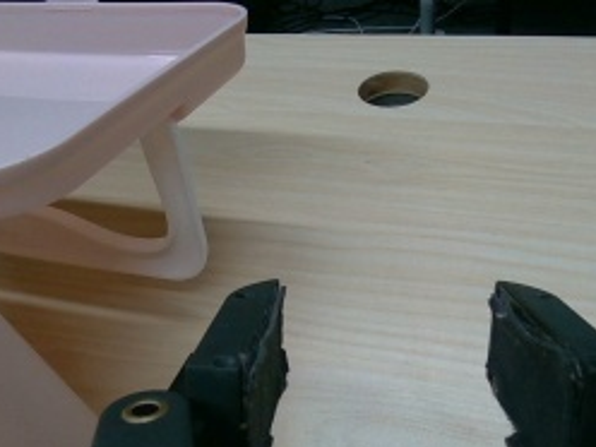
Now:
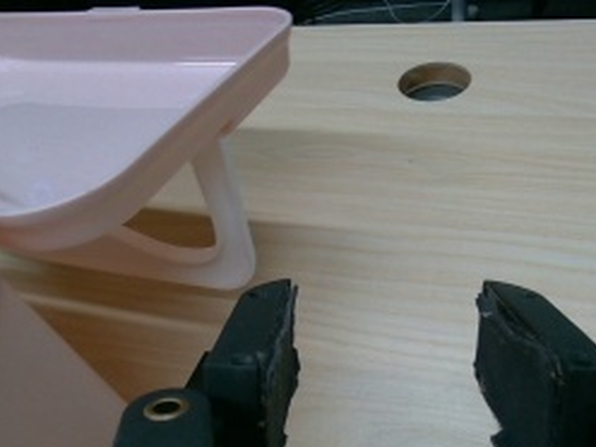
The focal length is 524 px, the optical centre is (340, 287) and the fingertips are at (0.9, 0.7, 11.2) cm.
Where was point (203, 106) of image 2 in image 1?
[152, 87]
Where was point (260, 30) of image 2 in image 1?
[216, 23]
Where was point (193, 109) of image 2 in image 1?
[142, 89]
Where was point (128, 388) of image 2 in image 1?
[79, 379]
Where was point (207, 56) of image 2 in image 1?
[163, 49]
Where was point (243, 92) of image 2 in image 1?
[196, 79]
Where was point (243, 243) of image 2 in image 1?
[196, 234]
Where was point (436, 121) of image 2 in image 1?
[394, 125]
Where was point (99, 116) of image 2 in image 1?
[52, 104]
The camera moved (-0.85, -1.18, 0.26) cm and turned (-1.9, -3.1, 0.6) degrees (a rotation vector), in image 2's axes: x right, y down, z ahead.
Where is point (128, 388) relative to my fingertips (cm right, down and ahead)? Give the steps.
In image 1: (79, 379)
Lens distortion: small
Without the rotation = (79, 379) rotated by (1.9, 3.1, -0.6) degrees = (116, 362)
Disparity in y = 362 − 388 = -26 px
Pixels from centre = 362 − 287 = 75 px
Depth = (focal length × move down − pixels from centre × move ahead) / disparity = (524 × (-1.18) − 75 × 0.26) / (-26) = (-618.32 − 19.5) / (-26) = -637.82 / (-26) = 24.5 cm
Right of the camera = (x − centre x) × depth / focal length = (128 − 340) × 24.5 / 524 = -9.9 cm
Down from the camera = (y − centre y) × depth / focal length = (388 − 287) × 24.5 / 524 = 4.7 cm
From the fingertips = (right, down, depth) − fingertips = (-9.9, 4.7, 24.5) − (0.9, 0.7, 11.2) = (-10.8, 4.0, 13.3) cm
Is that point where the fingertips would close? no
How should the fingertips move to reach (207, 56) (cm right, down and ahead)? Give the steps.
In image 1: (163, 49)
Lens distortion: small
Without the rotation = (163, 49) rotated by (1.9, 3.1, -0.6) degrees = (189, 34)
Disparity in y = 34 − 56 = -22 px
Pixels from centre = 34 − 287 = -253 px
Depth = (focal length × move down − pixels from centre × move ahead) / disparity = (524 × (-1.18) − (-253) × 0.26) / (-22) = (-618.32 − (-65.78)) / (-22) = -552.54 / (-22) = 25.1 cm
Right of the camera = (x − centre x) × depth / focal length = (207 − 340) × 25.1 / 524 = -6.4 cm
Down from the camera = (y − centre y) × depth / focal length = (56 − 287) × 25.1 / 524 = -11.1 cm
From the fingertips = (right, down, depth) − fingertips = (-6.4, -11.1, 25.1) − (0.9, 0.7, 11.2) = (-7.3, -11.8, 13.9) cm
Is that point where the fingertips would close? no
